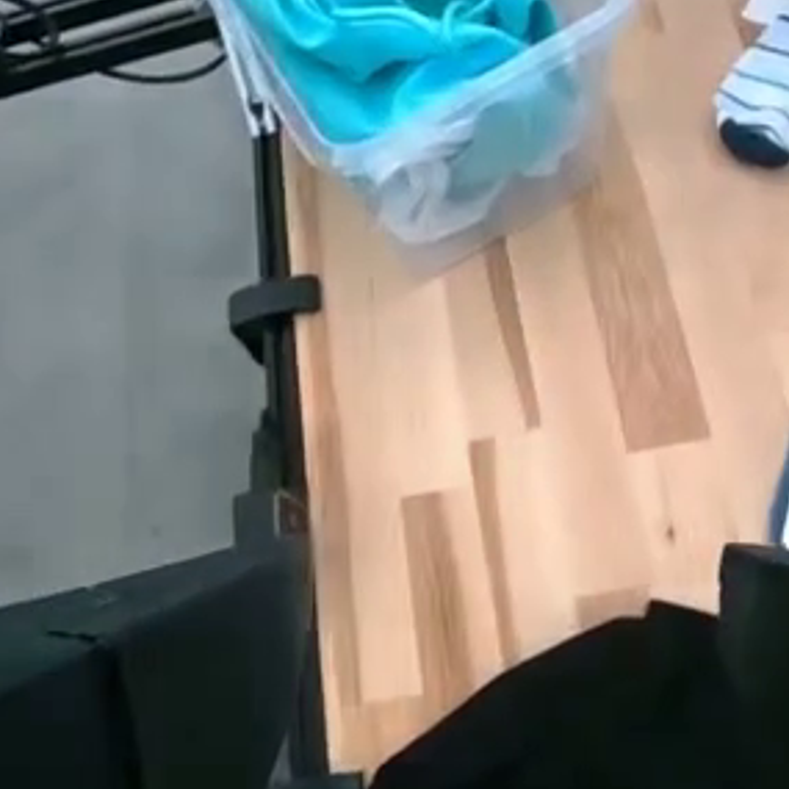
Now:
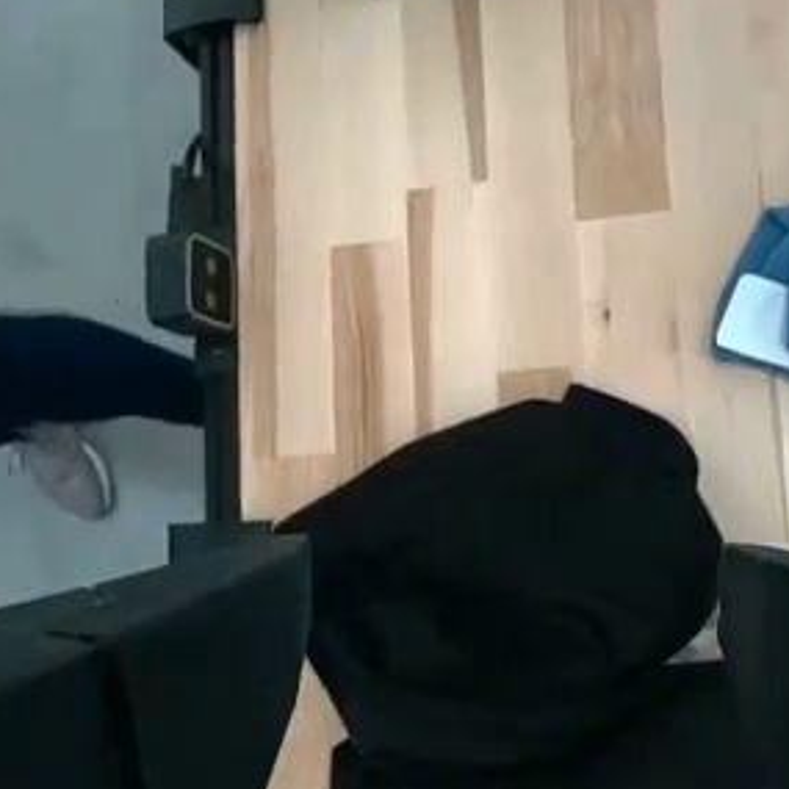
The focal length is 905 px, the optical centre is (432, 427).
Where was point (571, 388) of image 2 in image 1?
[652, 604]
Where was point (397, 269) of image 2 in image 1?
[467, 513]
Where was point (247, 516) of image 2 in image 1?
[336, 768]
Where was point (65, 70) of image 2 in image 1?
[63, 392]
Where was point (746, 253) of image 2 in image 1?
[788, 467]
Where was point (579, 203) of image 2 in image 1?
[628, 438]
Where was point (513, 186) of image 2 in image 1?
[565, 430]
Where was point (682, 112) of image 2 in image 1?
[705, 355]
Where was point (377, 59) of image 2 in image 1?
[428, 334]
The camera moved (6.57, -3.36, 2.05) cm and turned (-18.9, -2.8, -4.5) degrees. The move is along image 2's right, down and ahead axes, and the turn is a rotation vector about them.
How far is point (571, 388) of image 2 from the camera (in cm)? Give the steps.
Same point in image 1: (652, 604)
Lens distortion: small
With the camera's turn undone = (652, 604) rotated by (18.9, 2.8, 4.5) degrees = (694, 322)
Shift in x = 694 - 571 = 123 px
Pixels from centre = 694 - 432 = 262 px
Depth = (focal length * move right - pixels from centre * move ahead) / shift = (905 * 6.57 - 262 * 2.05) / 123 = (5945.85 - 537.1) / 123 = 5408.75 / 123 = 44.0 cm
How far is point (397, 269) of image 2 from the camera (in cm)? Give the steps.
Same point in image 1: (467, 513)
Lens distortion: small
With the camera's turn undone = (467, 513) rotated by (18.9, 2.8, 4.5) degrees = (518, 215)
Shift in x = 518 - 397 = 121 px
Pixels from centre = 518 - 432 = 86 px
Depth = (focal length * move right - pixels from centre * move ahead) / shift = (905 * 6.57 - 86 * 2.05) / 121 = (5945.85 - 176.3) / 121 = 5769.55 / 121 = 47.7 cm
